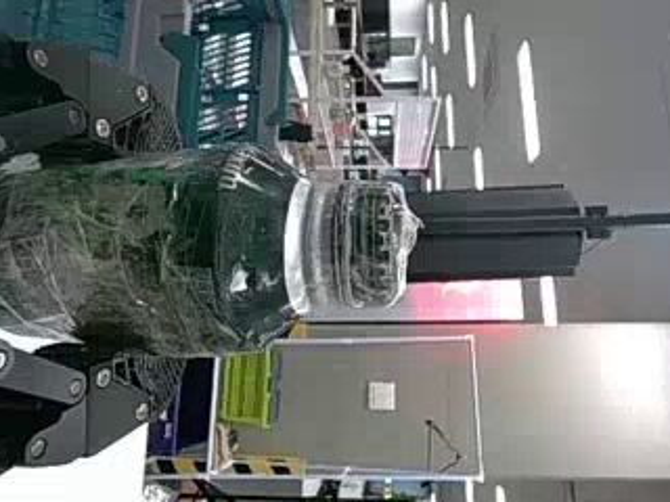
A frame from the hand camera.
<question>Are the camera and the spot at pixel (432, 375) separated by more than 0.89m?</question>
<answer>Yes</answer>
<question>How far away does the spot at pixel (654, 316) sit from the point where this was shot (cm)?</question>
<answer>Roughly 248.1cm.</answer>
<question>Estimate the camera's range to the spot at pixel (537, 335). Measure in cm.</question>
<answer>Roughly 213.9cm.</answer>
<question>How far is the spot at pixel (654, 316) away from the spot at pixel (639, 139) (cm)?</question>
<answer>It's about 105.3cm.</answer>
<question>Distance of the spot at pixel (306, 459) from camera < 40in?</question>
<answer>No</answer>
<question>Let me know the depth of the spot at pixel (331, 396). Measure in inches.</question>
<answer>The spot at pixel (331, 396) sits about 86.7in away.</answer>
